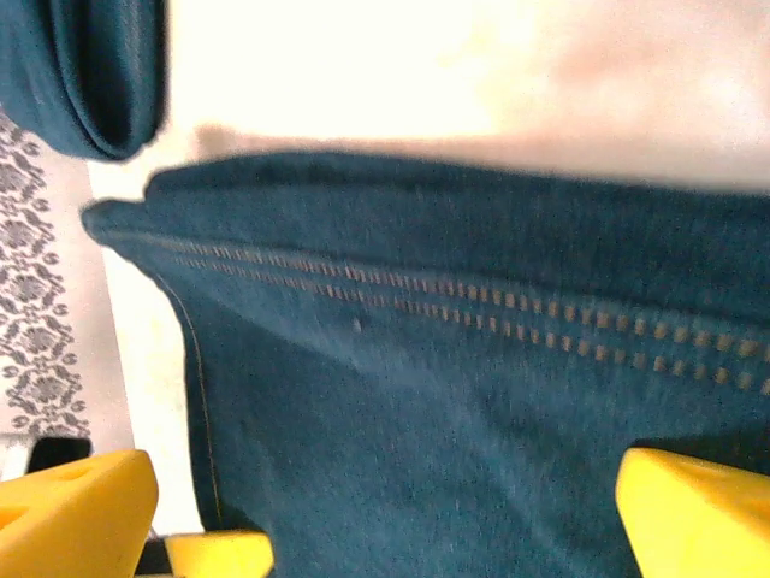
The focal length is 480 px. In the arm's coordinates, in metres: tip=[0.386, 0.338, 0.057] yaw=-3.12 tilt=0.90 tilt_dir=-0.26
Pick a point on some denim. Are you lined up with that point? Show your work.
Denim: at (434, 349)
Going straight down, the gripper lands at: (504, 415)
Error right in the picture ≈ -0.023 m
Error up in the picture ≈ 0.011 m
Picture right, in the arm's axes = (cos(yaw), sin(yaw)) = (cos(-3.12), sin(-3.12)) = (-1.000, -0.022)
Picture up, in the arm's axes = (-sin(yaw), cos(yaw)) = (0.022, -1.000)
Move = error right * picture right + error up * picture up = -0.023 * (-1.000, -0.022) + 0.011 * (0.022, -1.000) = (0.023, -0.010) m
Goal = tip + move = (0.386, 0.338) + (0.023, -0.010) = (0.409, 0.328) m
Length of the move = sqrt(0.023^2 + (-0.010)^2) = 0.025 m
Lined up (within 0.02 m)? 0.025 >= 0.02, so no
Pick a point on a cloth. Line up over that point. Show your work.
Cloth: at (81, 63)
Going straight down, the gripper lands at: (504, 415)
Error right in the picture ≈ -0.259 m
Error up in the picture ≈ 0.123 m
Picture right, in the arm's axes = (cos(yaw), sin(yaw)) = (cos(-3.12), sin(-3.12)) = (-1.000, -0.022)
Picture up, in the arm's axes = (-sin(yaw), cos(yaw)) = (0.022, -1.000)
Move = error right * picture right + error up * picture up = -0.259 * (-1.000, -0.022) + 0.123 * (0.022, -1.000) = (0.262, -0.117) m
Goal = tip + move = (0.386, 0.338) + (0.262, -0.117) = (0.648, 0.221) m
Length of the move = sqrt(0.262^2 + (-0.117)^2) = 0.287 m
Already lined up (within 0.02 m)? 0.287 >= 0.02, so no
